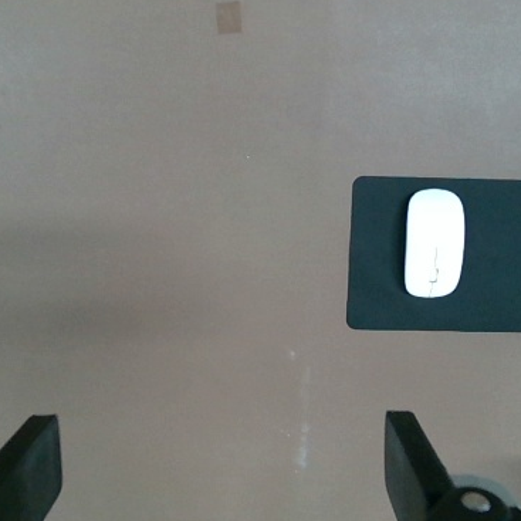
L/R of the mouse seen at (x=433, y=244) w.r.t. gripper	right
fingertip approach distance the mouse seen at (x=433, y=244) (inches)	15
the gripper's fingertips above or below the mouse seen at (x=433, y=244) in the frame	below
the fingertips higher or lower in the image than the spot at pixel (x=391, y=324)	lower
